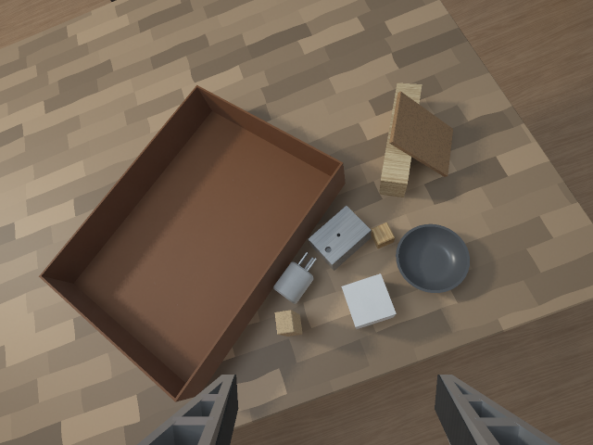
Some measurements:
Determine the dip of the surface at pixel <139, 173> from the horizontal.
About 90°.
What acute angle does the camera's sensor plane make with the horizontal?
About 21°.
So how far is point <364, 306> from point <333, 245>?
About 8 cm.
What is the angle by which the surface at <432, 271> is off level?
About 0°.
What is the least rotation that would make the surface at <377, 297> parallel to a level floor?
About 0°.
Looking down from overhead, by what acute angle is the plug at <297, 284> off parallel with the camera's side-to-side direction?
About 53°.
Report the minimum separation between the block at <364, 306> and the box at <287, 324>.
About 6 cm.
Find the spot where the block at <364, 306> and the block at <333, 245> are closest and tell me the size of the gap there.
About 3 cm.
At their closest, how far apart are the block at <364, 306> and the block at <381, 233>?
About 4 cm.
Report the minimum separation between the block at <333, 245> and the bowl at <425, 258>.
About 3 cm.
